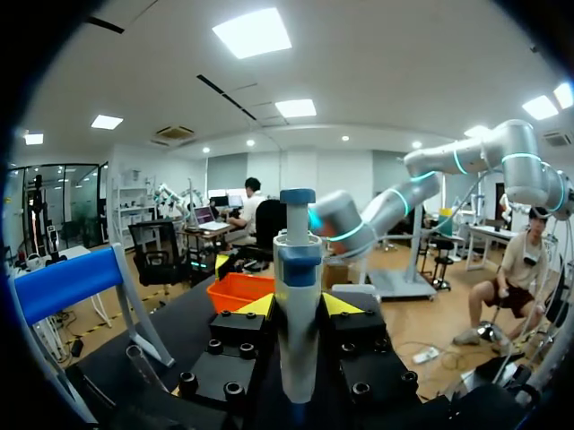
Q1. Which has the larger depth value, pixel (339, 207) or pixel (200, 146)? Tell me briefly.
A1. Farther: pixel (200, 146)

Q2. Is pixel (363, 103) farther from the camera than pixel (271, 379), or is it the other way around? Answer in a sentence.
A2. Pixel (363, 103) sits farther back.

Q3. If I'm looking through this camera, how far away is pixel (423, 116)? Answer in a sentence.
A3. Pixel (423, 116) sits about 2.42 m away.

